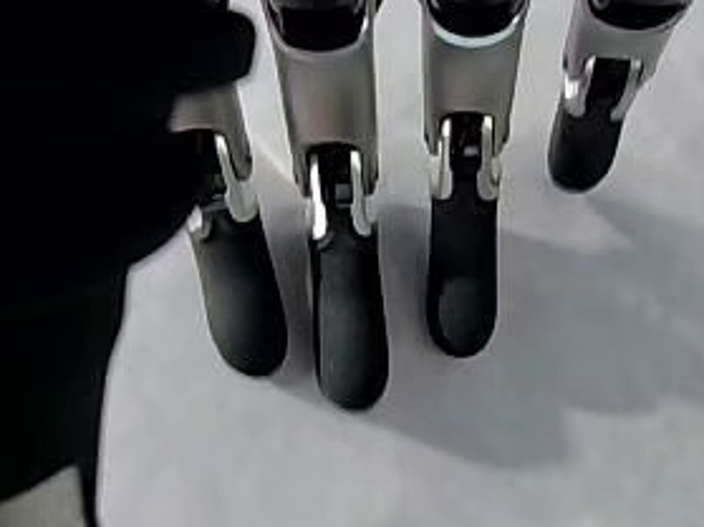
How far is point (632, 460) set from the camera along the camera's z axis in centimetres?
19.1

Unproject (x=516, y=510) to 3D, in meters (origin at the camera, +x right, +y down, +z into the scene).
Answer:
(0.039, 0.058, 0.180)

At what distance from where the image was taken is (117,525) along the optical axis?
0.511 ft

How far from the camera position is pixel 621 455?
0.190m

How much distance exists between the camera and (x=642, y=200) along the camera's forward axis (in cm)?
19.7

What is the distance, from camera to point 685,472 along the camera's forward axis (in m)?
0.195

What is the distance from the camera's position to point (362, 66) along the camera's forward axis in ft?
0.468

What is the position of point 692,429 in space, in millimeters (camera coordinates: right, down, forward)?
(88, 43, 197)

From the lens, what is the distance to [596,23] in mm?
124

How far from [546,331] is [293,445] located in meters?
0.066

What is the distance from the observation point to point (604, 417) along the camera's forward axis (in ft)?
0.622

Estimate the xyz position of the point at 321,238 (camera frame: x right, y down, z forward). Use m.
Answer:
(-0.006, -0.005, 0.160)

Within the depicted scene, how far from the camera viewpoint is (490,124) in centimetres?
15.4
